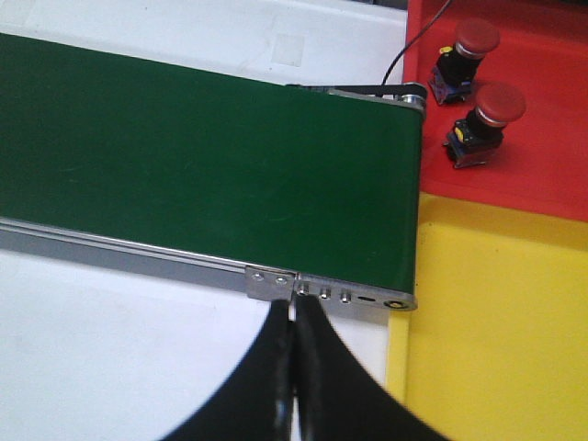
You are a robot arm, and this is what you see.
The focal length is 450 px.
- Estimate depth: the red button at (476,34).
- 38.7 cm, roughly.
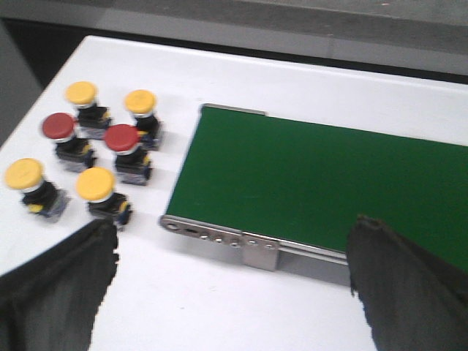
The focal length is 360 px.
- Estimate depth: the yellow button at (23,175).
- 36.0 cm, roughly.
